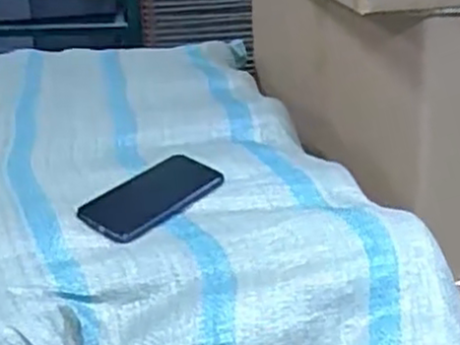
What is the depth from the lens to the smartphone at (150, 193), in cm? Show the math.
Edge pixels: (94, 230), (209, 166)
Physical size parallel to the image plane ≈ 14.5 cm
Size in pixels = sqrt((209 - 94)^2 + (230 - 166)^2) = 132 px
Focal length ≈ 740 px
Distance = focal length * physical size / size in pixels = 740 * 14.5 / 132 = 81.3 cm
